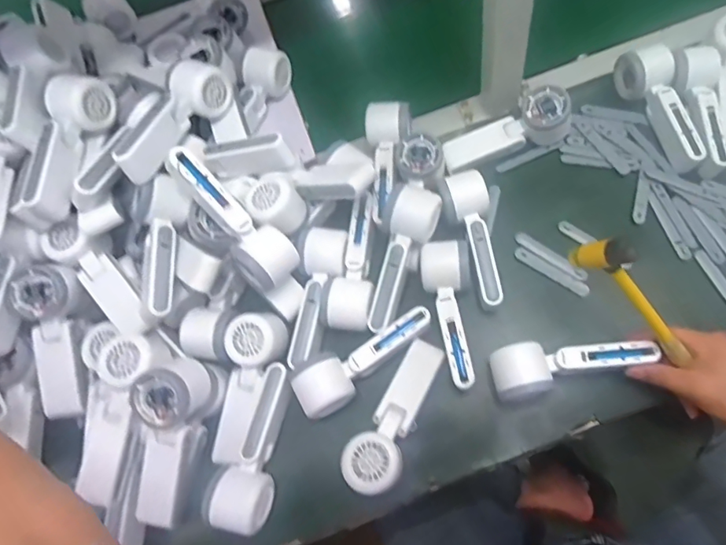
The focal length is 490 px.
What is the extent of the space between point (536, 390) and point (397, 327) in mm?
158

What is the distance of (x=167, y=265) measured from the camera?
0.559 metres

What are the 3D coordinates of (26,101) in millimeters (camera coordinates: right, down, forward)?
(-361, -185, 573)

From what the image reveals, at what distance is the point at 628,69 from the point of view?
597 millimetres

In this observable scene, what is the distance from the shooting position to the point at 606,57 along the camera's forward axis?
0.652m

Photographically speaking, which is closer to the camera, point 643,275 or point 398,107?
point 643,275

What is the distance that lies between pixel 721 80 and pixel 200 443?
74.1 cm

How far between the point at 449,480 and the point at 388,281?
0.219 meters

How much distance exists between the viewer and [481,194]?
1.862 ft

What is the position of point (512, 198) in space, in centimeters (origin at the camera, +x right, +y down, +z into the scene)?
(18.8, -9.2, 60.3)

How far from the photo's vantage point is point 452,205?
22.51 inches

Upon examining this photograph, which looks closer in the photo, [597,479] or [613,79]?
[613,79]

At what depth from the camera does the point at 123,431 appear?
526 millimetres

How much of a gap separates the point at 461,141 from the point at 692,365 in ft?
1.204

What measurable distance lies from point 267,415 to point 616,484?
0.811 metres

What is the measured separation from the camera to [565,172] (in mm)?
605

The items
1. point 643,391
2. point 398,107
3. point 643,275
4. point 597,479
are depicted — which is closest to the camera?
point 643,391

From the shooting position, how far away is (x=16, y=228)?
583 mm

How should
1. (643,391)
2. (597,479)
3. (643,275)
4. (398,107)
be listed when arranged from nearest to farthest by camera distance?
1. (643,391)
2. (643,275)
3. (398,107)
4. (597,479)

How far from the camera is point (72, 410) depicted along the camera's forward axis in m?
0.579

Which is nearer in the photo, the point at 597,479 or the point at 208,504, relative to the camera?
the point at 208,504

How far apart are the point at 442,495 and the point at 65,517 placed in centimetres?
46.7

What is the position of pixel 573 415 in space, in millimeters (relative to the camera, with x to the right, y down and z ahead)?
(229, 155, 516)
